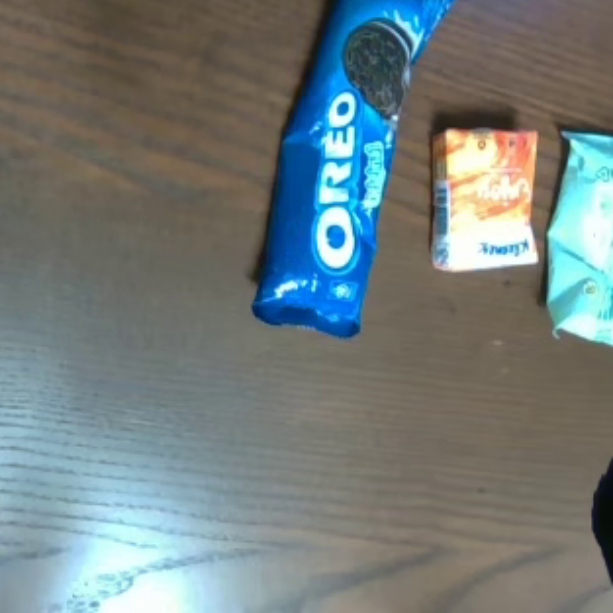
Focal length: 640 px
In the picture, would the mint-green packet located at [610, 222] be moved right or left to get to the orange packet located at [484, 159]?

Left.

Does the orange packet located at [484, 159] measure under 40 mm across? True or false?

False.

